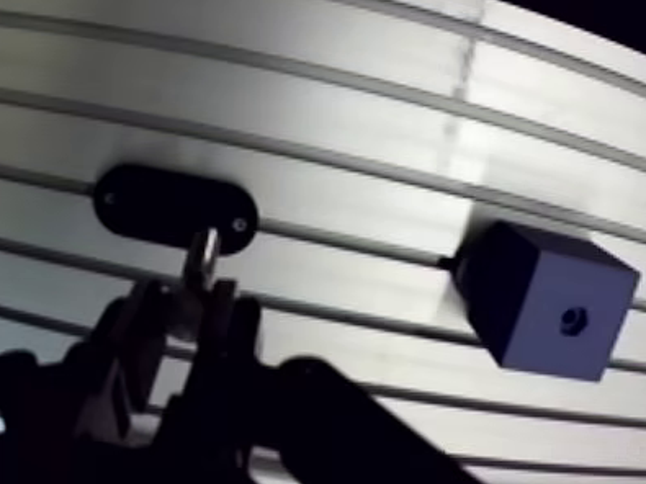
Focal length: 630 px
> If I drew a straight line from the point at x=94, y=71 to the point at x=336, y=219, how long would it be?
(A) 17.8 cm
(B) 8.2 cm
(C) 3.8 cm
(A)
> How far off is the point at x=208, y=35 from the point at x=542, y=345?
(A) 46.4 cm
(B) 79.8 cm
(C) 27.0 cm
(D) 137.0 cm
(C)
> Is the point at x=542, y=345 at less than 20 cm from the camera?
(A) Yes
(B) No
(B)
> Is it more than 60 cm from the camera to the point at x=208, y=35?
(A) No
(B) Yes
(A)
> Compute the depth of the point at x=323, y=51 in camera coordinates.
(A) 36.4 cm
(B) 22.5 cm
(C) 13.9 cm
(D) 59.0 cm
(A)
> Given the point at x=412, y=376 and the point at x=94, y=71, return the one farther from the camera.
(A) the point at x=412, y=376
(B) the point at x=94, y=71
(A)
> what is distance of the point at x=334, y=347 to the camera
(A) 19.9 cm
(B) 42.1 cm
(B)
